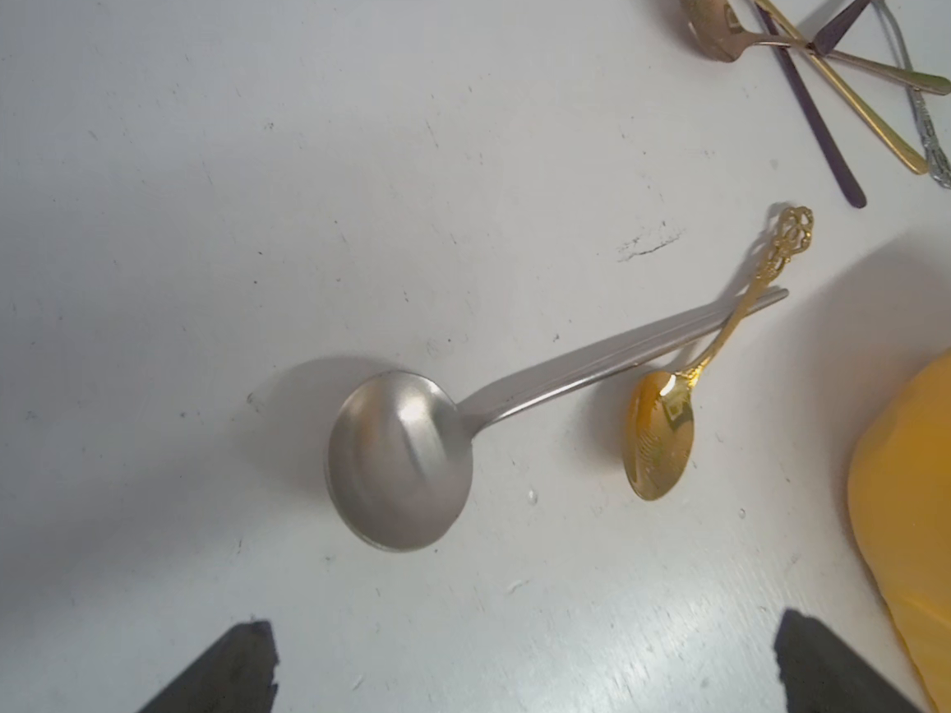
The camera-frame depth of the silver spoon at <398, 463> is 18 cm.
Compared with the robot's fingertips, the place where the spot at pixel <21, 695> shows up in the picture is lower.
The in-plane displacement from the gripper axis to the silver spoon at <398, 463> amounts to 3 cm to the left and 3 cm down.
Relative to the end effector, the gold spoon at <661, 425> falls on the right.
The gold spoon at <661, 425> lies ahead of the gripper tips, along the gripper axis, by 11 cm.
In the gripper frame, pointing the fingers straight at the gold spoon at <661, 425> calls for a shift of 7 cm to the right and 4 cm down.
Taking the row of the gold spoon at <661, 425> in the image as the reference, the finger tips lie below it.
